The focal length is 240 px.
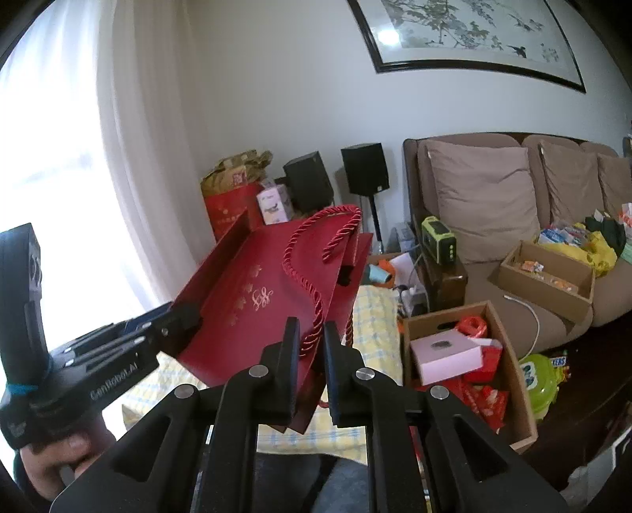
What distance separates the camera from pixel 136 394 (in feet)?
1.307

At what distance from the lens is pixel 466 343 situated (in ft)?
1.180

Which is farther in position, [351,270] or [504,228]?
[504,228]

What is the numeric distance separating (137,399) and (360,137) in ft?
4.381

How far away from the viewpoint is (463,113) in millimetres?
888

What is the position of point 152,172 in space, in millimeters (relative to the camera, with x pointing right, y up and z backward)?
(-533, 302, -655)

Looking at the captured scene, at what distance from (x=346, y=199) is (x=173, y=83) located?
40.55 inches

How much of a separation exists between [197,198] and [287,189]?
0.405 metres

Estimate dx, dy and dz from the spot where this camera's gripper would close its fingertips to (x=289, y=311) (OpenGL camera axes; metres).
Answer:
(-0.013, 0.007, -0.012)

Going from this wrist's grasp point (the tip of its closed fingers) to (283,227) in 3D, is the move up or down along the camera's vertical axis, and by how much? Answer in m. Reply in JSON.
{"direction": "up", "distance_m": 0.065}

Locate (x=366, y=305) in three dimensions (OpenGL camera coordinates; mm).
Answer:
(124, -95, -515)

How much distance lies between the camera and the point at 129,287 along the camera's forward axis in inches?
23.95

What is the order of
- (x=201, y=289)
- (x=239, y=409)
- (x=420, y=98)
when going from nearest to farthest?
(x=239, y=409) → (x=201, y=289) → (x=420, y=98)

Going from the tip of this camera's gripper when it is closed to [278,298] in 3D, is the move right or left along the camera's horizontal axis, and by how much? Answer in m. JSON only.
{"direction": "left", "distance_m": 0.021}

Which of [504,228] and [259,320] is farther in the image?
[504,228]

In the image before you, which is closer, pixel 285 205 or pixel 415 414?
pixel 415 414

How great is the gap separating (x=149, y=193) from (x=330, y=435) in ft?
2.679

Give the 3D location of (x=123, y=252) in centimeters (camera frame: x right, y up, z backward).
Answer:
(-57.2, 2.9, -58.7)

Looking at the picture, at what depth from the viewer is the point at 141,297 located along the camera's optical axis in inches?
25.28

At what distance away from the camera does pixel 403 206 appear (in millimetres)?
1196

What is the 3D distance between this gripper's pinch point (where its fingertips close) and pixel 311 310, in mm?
10

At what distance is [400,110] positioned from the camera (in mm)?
973

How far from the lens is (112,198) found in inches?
20.91

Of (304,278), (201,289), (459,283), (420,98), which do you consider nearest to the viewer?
(304,278)

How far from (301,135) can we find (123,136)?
0.847m

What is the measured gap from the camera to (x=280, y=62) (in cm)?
92.8

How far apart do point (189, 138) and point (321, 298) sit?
1.073 m
